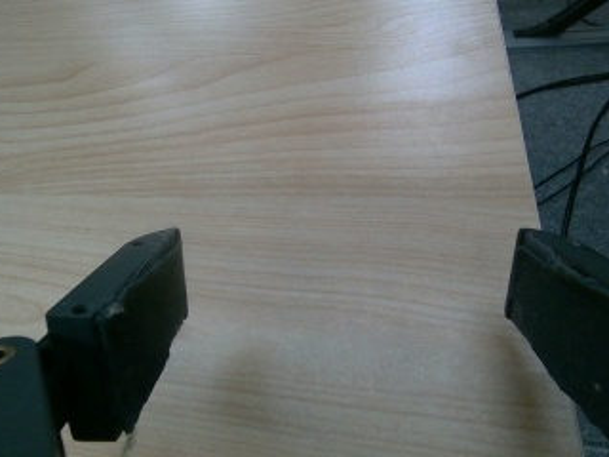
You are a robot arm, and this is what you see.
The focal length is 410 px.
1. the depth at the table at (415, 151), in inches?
approximately 5.9 in
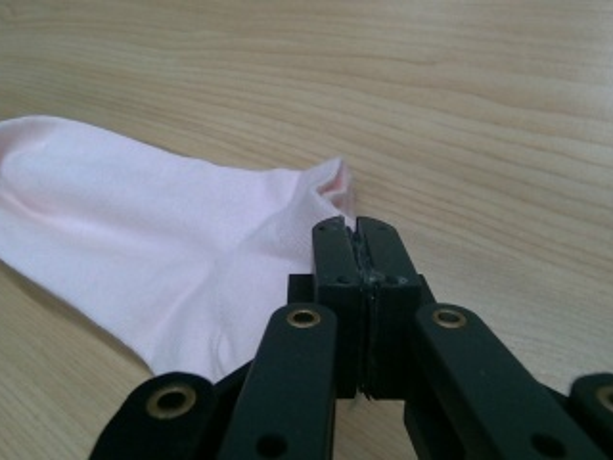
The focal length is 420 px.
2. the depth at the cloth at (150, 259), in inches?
approximately 6.5 in
